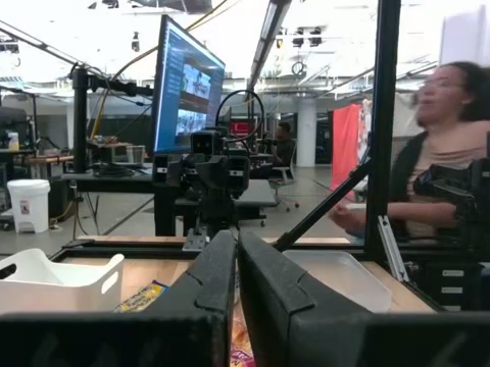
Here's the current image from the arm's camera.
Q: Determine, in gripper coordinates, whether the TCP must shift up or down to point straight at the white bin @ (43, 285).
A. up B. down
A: B
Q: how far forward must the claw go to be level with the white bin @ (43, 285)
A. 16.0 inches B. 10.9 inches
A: B
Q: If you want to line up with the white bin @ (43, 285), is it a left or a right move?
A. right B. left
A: B
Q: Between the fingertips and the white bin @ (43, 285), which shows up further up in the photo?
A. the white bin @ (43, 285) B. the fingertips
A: B
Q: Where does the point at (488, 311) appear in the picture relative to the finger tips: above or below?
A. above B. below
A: B
